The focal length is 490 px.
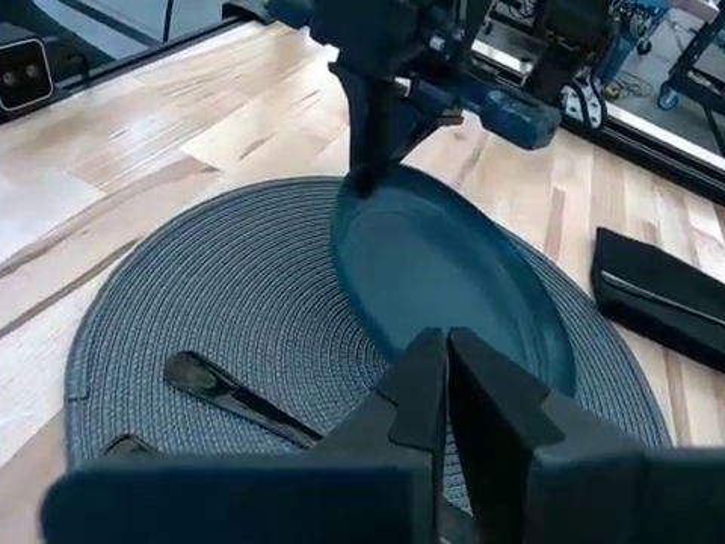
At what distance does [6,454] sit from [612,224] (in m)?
0.509

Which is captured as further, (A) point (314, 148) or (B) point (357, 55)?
(A) point (314, 148)

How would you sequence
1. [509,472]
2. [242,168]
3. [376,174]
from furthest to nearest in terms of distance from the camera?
1. [242,168]
2. [376,174]
3. [509,472]

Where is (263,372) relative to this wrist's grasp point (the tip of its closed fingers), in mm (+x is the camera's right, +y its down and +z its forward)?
(-71, 36, 165)

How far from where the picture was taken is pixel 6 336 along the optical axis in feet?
0.823

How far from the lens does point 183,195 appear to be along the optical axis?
356mm

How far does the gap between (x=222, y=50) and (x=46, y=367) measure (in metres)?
0.393

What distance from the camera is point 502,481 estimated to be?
66 millimetres

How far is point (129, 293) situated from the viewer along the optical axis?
28.2cm

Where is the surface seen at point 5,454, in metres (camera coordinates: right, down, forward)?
(-0.150, 0.077, 0.215)

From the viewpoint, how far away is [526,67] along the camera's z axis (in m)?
0.664

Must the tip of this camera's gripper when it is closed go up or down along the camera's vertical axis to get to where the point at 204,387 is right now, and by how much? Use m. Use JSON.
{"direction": "down", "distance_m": 0.041}

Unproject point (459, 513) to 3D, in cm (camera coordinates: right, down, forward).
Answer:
(4.9, 12.1, 24.2)

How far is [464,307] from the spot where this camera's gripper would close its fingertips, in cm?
21.4

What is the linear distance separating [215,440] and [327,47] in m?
0.501

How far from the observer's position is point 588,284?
40.8 centimetres

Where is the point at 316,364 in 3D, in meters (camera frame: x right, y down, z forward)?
(-0.026, 0.053, 0.283)

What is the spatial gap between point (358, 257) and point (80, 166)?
20.9 cm

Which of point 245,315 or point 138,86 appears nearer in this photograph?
point 245,315

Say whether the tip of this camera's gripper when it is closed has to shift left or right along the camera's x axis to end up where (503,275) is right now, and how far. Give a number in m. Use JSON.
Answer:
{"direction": "right", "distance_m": 0.086}

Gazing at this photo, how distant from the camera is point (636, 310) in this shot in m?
0.371

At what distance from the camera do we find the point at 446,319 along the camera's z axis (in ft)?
0.982

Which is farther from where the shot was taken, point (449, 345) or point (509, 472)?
point (449, 345)

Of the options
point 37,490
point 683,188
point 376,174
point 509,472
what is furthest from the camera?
point 683,188

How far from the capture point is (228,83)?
1.565 feet

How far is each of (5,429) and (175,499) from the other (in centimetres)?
24.1

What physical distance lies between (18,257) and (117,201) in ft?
0.231
